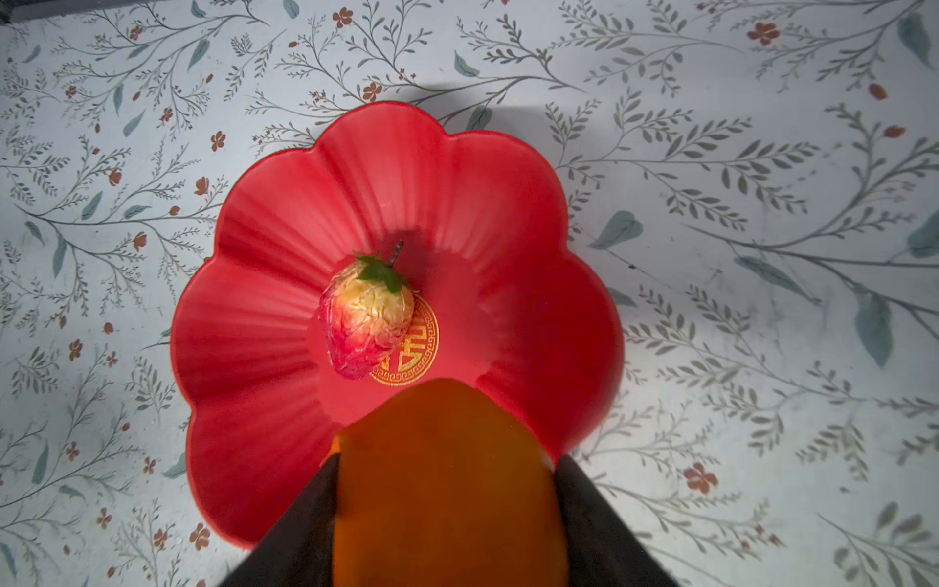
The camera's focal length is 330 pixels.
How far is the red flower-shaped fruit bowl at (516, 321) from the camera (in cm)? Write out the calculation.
Actual size ≈ 23.9 cm
Edges: (172, 365), (568, 251)
Apparent size = √((568 − 172)² + (365 − 251)²) = 412 px
Depth = focal length × actual size ÷ apparent size = 330 × 23.9 ÷ 412 = 19.1 cm
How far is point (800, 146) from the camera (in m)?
0.187
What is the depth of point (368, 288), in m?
0.181
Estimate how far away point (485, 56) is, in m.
0.241
